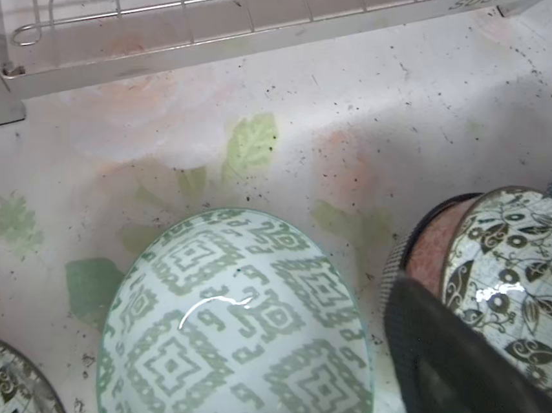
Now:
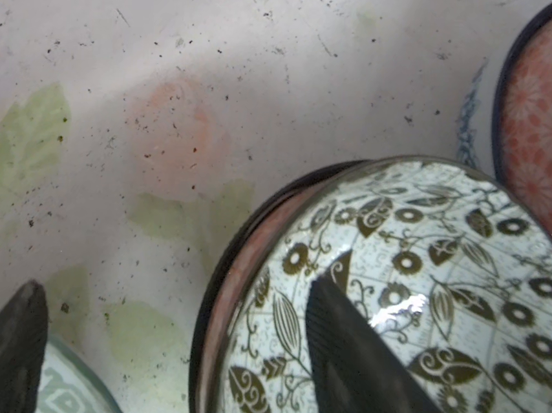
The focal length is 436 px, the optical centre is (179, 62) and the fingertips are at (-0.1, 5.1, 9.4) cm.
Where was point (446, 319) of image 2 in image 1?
[533, 320]
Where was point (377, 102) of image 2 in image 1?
[478, 181]
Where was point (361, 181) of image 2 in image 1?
[508, 197]
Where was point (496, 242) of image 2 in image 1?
out of view
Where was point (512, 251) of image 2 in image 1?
out of view
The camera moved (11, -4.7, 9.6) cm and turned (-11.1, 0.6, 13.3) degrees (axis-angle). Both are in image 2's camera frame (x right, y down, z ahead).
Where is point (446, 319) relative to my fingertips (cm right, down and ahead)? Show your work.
Match in image 1: (533, 320)
Lens distortion: small
Corrected for the turn = (533, 320) rotated by (11.1, -0.6, -13.3) degrees = (537, 138)
Shift in y = 138 − 319 = -181 px
Pixels from centre = 138 − 62 = 76 px
Depth = (focal length × move down − pixels from centre × move ahead) / shift = (436 × (-4.7) − 76 × 9.6) / (-181) = (-2049.2 − 729.6) / (-181) = -2778.8 / (-181) = 15.4 cm
Right of the camera ≈ 9.5 cm
Down from the camera ≈ 8.5 cm
Offset = (right, down, depth) − fingertips = (9.5, 8.5, 15.4) − (-0.1, 5.1, 9.4) = (9.6, 3.4, 6.0) cm
Is that point where the fingertips would close? no
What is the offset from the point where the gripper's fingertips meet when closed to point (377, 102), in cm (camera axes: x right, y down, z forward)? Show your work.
Match in image 1: (478, 181)
Lens distortion: small
Corrected for the turn = (478, 181) rotated by (11.1, -0.6, -13.3) degrees = (475, 25)
Shift in x = 475 − 377 = 98 px
Pixels from centre = 475 − 179 = 296 px
Depth = (focal length × move right − pixels from centre × move ahead) / shift = (436 × 11 − 296 × 9.6) / 98 = (4796 − 2841.6) / 98 = 1954.4 / 98 = 19.9 cm
Right of the camera = (x − centre x) × depth / focal length = (377 − 179) × 19.9 / 436 = 9.0 cm
Down from the camera = (y − centre y) × depth / focal length = (102 − 62) × 19.9 / 436 = 1.8 cm
Offset = (right, down, depth) − fingertips = (9.0, 1.8, 19.9) − (-0.1, 5.1, 9.4) = (9.1, -3.3, 10.5) cm
Is that point where the fingertips would close? no
